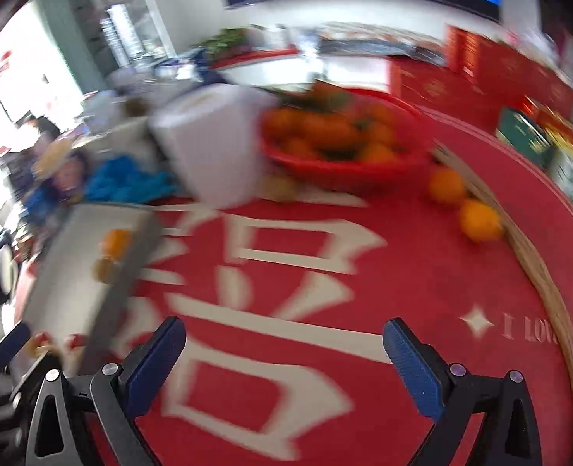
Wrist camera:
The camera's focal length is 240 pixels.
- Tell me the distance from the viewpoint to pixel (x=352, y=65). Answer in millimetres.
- 1119 mm
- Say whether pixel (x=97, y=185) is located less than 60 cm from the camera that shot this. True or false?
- true
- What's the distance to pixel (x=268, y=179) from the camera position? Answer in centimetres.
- 20.4 cm
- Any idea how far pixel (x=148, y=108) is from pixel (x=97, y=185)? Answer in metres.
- 0.125 m
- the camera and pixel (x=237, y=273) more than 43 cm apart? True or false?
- false
